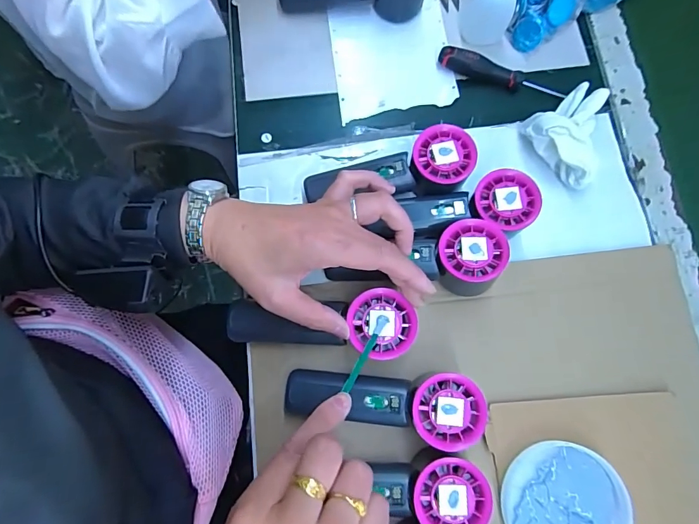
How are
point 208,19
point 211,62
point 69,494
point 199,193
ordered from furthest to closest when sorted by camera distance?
point 211,62, point 208,19, point 199,193, point 69,494

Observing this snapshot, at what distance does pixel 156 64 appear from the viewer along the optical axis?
0.38 metres

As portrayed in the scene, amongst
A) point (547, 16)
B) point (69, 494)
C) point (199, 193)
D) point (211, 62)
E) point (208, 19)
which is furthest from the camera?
point (211, 62)

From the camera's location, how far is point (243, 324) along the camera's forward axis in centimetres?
34.5

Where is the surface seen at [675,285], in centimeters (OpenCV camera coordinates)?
(31.2, 2.2, 39.0)

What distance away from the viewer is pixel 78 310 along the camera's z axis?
1.227ft

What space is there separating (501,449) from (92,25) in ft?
1.64

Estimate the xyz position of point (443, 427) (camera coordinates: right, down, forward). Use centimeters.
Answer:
(7.2, 12.7, 31.2)

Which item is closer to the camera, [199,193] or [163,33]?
[199,193]

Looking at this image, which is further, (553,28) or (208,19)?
(553,28)

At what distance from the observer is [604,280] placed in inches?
15.37

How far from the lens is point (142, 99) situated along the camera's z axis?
401 mm

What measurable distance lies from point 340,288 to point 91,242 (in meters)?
0.21

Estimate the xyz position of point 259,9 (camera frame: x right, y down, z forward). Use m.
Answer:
(-0.101, -0.286, 0.461)

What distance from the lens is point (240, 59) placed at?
442 millimetres

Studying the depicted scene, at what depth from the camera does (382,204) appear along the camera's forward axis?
30.5 cm

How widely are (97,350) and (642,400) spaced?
0.48 m

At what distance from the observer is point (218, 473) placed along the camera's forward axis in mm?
360

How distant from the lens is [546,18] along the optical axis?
0.44 metres

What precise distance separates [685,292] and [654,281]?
1.27 inches

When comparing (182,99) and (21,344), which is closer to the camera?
(21,344)

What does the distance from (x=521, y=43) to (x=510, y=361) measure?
0.34 m

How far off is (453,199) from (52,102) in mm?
1366
